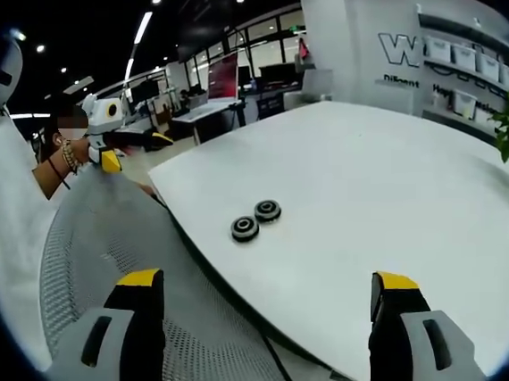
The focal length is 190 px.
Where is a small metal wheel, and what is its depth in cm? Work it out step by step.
Pixel: (245, 227)
Opposite edges: (231, 229), (258, 229)
Apparent size = 258 - 231 = 27 px
Actual size ≈ 4.1 cm
Depth = focal length * actual size / apparent size = 190 * 4.1 / 27 = 28.9 cm
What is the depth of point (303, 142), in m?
0.578
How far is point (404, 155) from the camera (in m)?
0.438
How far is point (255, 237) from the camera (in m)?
0.279
